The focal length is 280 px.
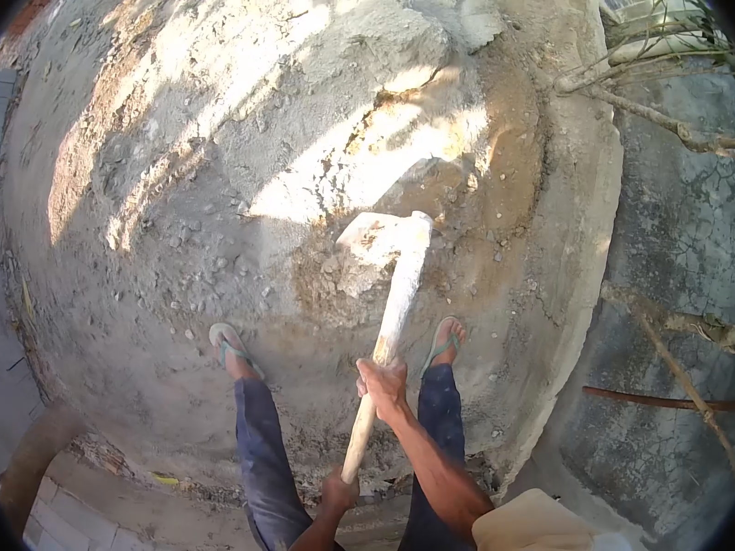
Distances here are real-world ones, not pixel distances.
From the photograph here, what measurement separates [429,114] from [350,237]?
1.126 feet

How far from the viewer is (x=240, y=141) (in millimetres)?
548

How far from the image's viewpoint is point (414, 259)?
456mm

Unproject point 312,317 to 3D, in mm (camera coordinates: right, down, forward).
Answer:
(-165, 126, 834)

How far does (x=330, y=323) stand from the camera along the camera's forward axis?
2.749 feet

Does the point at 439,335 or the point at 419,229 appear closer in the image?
the point at 419,229

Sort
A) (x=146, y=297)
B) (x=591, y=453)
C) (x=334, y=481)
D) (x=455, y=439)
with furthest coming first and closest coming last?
(x=591, y=453), (x=146, y=297), (x=455, y=439), (x=334, y=481)

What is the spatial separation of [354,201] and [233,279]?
0.407 metres

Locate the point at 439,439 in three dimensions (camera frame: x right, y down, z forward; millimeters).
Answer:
(188, 425, 631)

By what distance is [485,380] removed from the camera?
106.8cm

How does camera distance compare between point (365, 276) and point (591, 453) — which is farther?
point (591, 453)

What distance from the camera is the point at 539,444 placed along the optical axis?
1438mm

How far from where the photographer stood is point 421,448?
1.256 ft

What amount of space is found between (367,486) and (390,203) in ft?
3.874

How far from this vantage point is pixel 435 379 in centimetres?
86.1

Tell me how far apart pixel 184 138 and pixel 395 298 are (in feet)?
1.993

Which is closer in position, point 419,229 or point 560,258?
point 419,229

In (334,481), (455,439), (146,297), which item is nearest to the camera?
(334,481)

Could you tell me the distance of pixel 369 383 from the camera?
45.2cm

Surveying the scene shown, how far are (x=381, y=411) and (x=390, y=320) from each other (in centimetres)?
15.8

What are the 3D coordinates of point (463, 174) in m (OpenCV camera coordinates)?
(0.243, -0.254, 0.656)

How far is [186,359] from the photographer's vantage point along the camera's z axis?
83.2 centimetres

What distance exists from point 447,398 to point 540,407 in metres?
0.419
